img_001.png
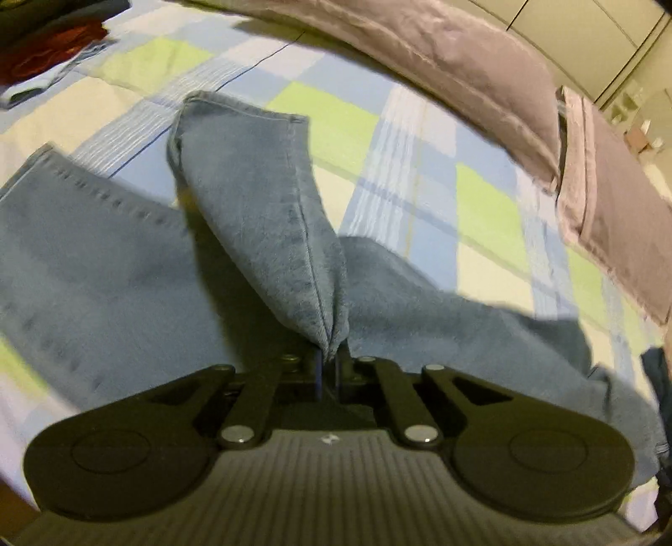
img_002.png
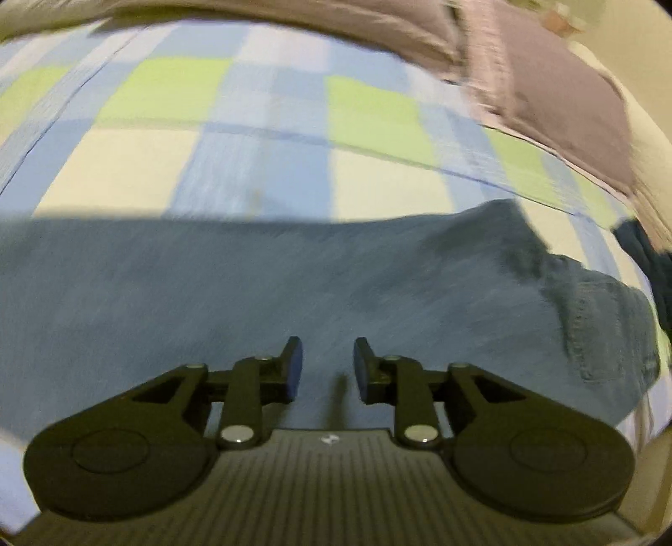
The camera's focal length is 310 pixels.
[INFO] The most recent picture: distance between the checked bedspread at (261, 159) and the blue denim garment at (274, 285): 131 mm
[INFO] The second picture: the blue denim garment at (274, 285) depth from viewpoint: 217 mm
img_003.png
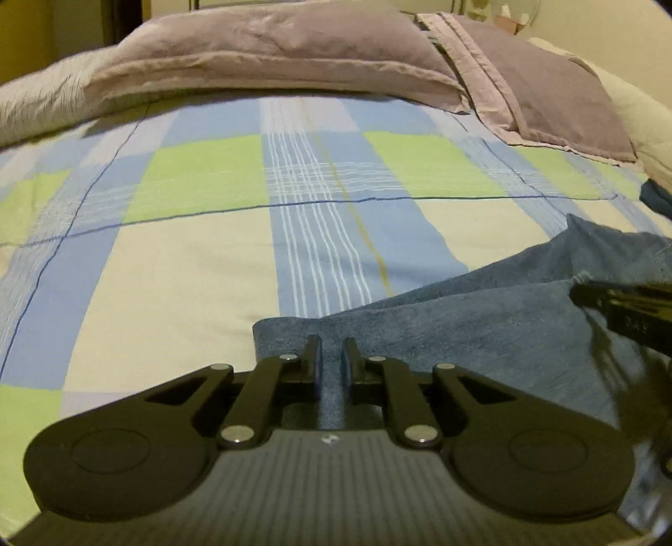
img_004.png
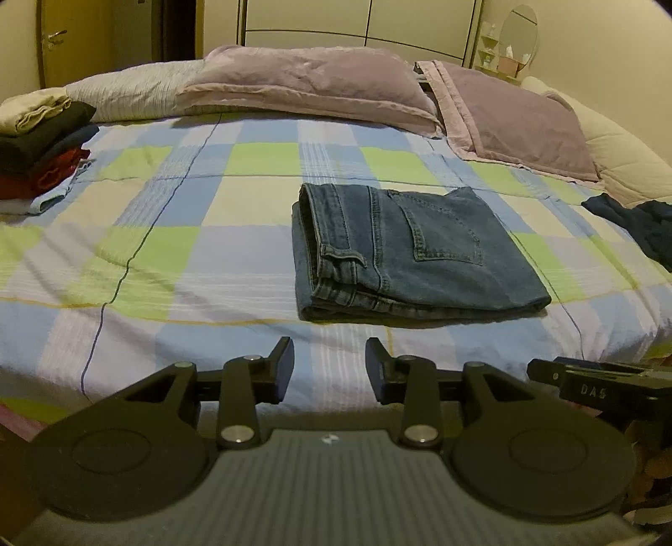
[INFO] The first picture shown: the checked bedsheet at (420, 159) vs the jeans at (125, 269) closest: the jeans
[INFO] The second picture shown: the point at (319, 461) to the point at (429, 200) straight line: 299 mm
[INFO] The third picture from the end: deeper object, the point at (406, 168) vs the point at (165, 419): the point at (406, 168)
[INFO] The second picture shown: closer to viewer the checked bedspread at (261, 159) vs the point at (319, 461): the point at (319, 461)
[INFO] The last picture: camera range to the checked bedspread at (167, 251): 355 mm
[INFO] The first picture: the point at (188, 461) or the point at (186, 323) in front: the point at (188, 461)
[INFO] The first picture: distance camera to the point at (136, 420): 59 mm
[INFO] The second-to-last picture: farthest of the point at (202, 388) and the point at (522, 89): the point at (522, 89)
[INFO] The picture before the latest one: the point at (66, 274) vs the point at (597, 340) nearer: the point at (597, 340)
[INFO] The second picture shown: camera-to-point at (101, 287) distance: 179 mm
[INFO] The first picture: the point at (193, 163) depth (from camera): 210 mm
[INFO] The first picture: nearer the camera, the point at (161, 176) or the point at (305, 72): the point at (161, 176)
